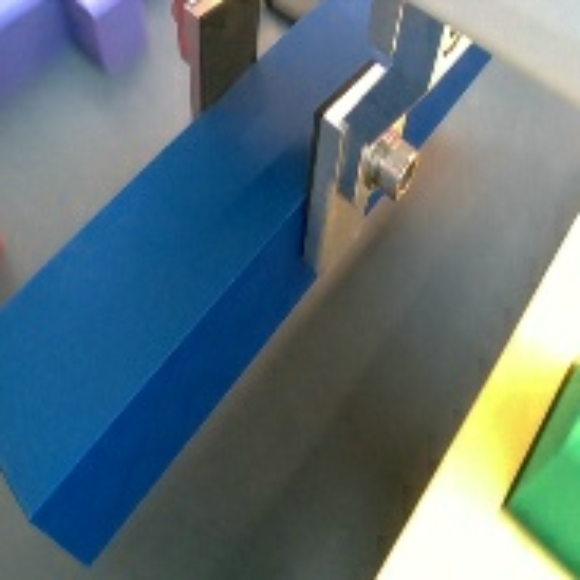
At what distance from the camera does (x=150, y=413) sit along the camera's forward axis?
12.5cm

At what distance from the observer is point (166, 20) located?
0.285 metres

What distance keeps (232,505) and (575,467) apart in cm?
10.4

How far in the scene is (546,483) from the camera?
104mm

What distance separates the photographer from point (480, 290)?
0.207 meters

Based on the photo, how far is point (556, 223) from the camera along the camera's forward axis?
223 mm

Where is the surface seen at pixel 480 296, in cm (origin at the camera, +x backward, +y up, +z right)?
(-20.6, -0.2, 7.5)

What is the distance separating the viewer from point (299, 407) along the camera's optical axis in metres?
0.182

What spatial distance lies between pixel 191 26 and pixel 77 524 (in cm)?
10.9

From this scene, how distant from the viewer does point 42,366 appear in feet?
0.386

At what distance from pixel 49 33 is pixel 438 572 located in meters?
0.270

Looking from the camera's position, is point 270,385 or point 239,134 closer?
point 239,134

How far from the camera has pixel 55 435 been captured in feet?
0.363

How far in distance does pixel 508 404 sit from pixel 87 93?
0.231 m

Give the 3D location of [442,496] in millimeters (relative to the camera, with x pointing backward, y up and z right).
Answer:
(-116, -35, 34)

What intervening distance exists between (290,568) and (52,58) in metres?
0.240

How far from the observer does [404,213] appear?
22.4cm

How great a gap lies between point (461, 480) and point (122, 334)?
0.279ft

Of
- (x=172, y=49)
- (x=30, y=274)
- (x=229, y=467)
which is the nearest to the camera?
(x=229, y=467)

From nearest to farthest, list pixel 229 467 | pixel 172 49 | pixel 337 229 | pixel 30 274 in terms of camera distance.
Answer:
pixel 337 229
pixel 229 467
pixel 30 274
pixel 172 49

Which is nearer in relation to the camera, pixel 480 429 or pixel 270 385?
pixel 480 429

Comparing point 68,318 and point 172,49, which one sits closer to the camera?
point 68,318

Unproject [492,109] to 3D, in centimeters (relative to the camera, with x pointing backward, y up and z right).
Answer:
(-25.5, 6.7, 10.0)
